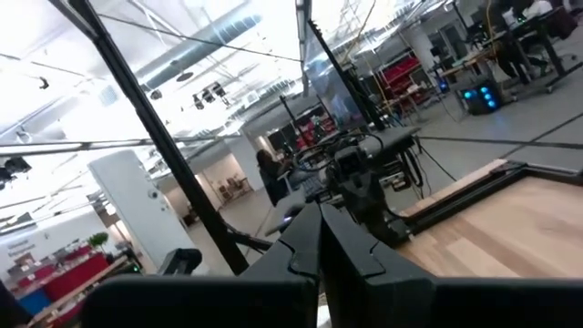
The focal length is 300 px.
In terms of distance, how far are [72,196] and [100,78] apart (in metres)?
2.295

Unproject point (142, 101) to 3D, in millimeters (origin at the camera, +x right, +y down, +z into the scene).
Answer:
(-371, -160, 735)

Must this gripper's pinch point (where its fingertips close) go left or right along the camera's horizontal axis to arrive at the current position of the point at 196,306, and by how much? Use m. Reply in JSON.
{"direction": "left", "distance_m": 0.022}

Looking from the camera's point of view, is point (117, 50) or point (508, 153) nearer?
point (117, 50)

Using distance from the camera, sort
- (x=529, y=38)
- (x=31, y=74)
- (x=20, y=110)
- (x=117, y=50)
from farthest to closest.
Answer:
(x=529, y=38)
(x=20, y=110)
(x=31, y=74)
(x=117, y=50)

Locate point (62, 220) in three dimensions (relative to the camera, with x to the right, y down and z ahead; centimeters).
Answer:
(-360.3, 87.5, 460.6)

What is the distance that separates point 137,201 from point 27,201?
1764mm

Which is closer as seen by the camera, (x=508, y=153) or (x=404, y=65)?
(x=508, y=153)

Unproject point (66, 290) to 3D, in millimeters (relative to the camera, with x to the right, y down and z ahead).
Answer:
(-2335, 1301, 3046)

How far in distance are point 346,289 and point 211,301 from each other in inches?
1.74

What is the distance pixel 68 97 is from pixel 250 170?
9.136 feet

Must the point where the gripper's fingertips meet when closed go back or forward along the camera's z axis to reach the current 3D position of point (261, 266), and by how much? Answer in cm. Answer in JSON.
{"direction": "back", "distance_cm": 4.7}

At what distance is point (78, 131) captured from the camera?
367.8cm

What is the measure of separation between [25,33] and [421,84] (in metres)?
5.184

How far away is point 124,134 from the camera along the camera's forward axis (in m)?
4.086

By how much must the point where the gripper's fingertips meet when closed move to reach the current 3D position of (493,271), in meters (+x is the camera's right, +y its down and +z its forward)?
(0.327, 0.158, 0.379)

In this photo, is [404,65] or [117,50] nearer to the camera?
[117,50]

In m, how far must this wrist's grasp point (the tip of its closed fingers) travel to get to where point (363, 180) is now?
0.473

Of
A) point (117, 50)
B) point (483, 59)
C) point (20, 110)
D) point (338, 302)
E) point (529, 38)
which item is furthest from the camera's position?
point (483, 59)

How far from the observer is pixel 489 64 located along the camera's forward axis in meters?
4.568

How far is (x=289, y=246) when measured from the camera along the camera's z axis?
0.233 ft

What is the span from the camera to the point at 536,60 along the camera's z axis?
4068mm

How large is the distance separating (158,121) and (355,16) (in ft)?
16.179

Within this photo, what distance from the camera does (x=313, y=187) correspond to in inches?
60.22

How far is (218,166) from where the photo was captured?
5260 mm

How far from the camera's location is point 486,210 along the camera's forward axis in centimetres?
66.1

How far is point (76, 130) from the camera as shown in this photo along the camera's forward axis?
11.864 ft
